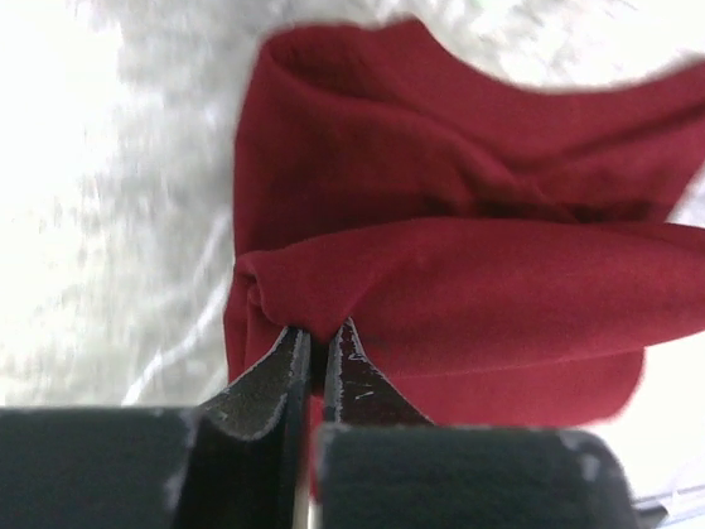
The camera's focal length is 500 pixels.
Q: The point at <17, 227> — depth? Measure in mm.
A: roughly 156 millimetres
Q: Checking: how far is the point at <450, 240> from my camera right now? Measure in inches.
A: roughly 6.9 inches
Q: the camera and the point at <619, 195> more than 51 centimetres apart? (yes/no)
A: no
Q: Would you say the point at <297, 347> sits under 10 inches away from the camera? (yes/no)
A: yes
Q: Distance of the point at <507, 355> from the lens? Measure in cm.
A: roughly 18.1 centimetres
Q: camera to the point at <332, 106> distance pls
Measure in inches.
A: roughly 6.5 inches
